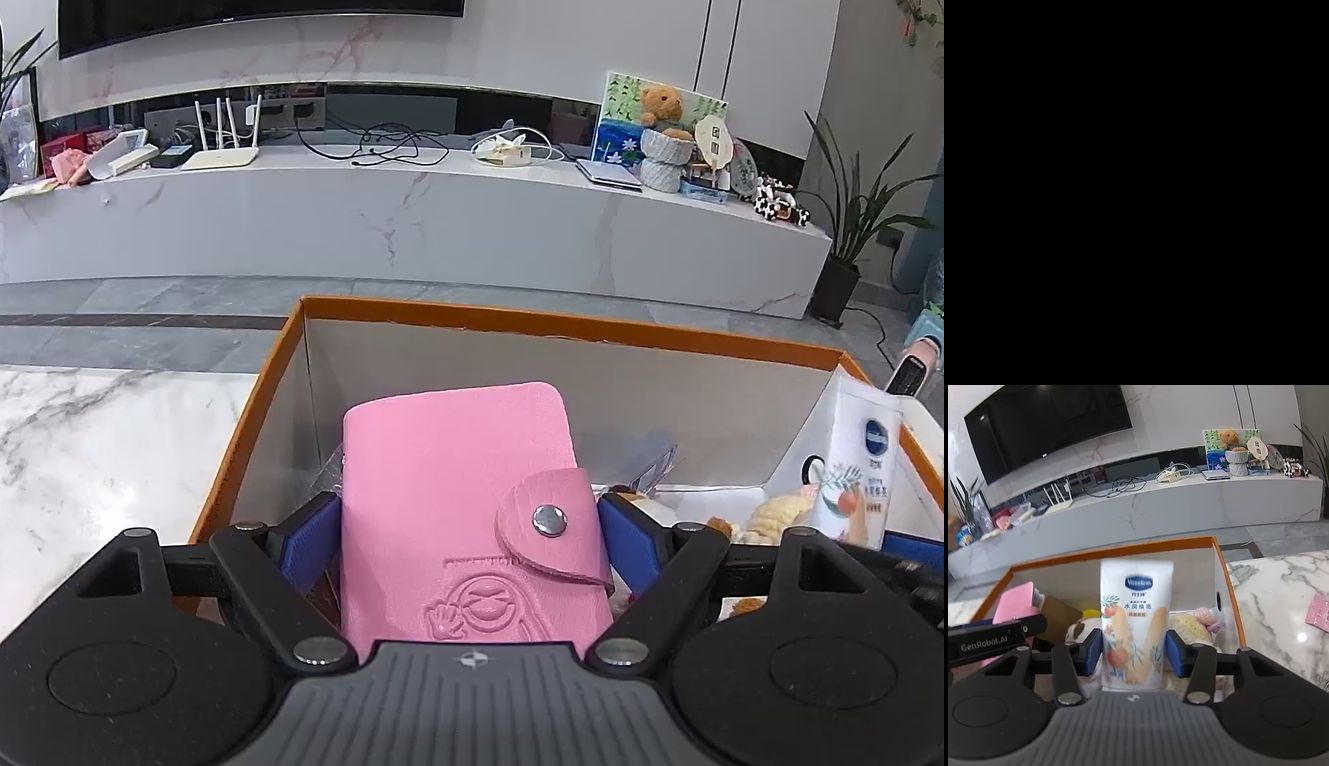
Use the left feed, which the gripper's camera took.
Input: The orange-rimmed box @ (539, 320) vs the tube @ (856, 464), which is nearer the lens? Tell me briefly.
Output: The tube is nearer.
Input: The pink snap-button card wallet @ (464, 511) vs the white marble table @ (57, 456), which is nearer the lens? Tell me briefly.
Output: The pink snap-button card wallet is nearer.
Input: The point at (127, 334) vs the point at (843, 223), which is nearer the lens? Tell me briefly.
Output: The point at (127, 334) is nearer.
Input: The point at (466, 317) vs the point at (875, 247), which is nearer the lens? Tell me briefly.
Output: The point at (466, 317) is nearer.
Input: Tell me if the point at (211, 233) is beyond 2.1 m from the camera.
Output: No
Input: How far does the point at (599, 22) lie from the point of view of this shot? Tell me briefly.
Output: Roughly 1.098 m from the viewpoint.
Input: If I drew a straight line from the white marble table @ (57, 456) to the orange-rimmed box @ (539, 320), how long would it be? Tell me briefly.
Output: It comes to 0.316 m.
